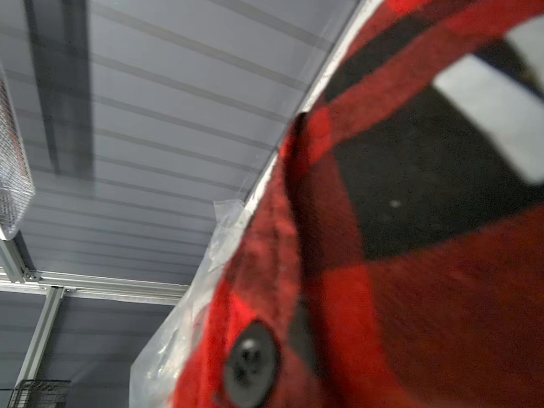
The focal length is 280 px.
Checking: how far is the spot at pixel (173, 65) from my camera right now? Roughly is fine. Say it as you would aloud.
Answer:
Thirty-five centimetres.
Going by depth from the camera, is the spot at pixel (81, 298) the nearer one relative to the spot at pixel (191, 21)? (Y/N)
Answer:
N.
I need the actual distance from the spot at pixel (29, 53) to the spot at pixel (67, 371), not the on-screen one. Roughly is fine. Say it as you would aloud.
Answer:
Sixty-eight centimetres.
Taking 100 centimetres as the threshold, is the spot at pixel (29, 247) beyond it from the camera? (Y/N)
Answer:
N.
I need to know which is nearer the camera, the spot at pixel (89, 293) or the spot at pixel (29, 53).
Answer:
The spot at pixel (29, 53).
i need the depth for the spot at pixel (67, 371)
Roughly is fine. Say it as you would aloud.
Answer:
Sixty-five centimetres.
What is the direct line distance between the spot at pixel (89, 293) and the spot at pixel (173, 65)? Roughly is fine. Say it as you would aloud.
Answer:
Sixty-nine centimetres.
